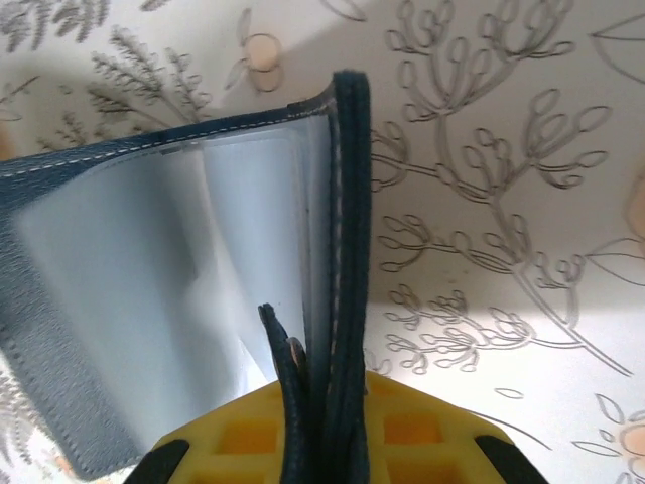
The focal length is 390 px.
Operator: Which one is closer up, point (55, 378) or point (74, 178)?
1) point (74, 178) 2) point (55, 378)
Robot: 1
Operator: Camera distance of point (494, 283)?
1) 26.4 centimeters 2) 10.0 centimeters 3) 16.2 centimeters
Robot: 2
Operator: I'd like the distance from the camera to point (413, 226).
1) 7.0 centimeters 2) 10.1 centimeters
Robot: 2
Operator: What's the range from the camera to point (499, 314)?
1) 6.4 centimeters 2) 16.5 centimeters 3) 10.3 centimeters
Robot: 3
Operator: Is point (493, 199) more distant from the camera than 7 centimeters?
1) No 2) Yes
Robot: 2
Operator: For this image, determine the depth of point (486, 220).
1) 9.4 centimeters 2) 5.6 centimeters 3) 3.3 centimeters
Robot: 1
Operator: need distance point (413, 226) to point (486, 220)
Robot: 1.7 centimeters
